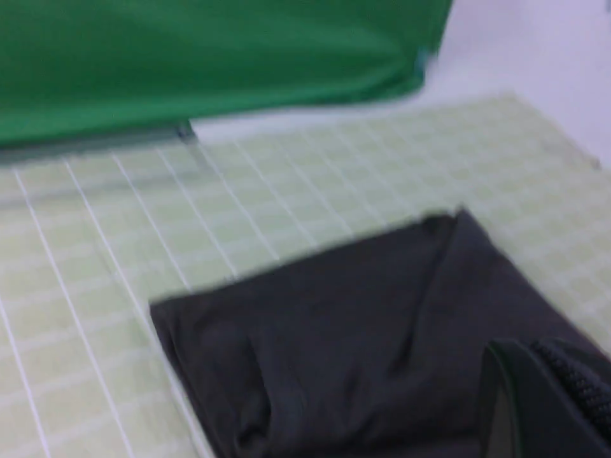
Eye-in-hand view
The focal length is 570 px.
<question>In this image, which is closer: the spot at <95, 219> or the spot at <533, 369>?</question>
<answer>spot at <533, 369></answer>
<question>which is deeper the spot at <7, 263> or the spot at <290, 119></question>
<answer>spot at <290, 119></answer>
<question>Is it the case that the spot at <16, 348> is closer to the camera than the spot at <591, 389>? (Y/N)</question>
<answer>N</answer>
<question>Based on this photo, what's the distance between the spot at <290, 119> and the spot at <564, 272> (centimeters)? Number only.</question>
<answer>38.3</answer>
